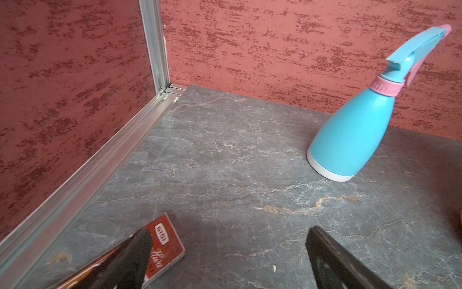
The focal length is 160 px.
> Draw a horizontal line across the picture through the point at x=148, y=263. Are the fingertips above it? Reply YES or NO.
YES
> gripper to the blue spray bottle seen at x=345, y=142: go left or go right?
Right
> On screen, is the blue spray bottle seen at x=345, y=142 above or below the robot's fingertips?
Above
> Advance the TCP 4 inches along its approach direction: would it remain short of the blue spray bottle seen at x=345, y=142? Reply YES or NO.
YES
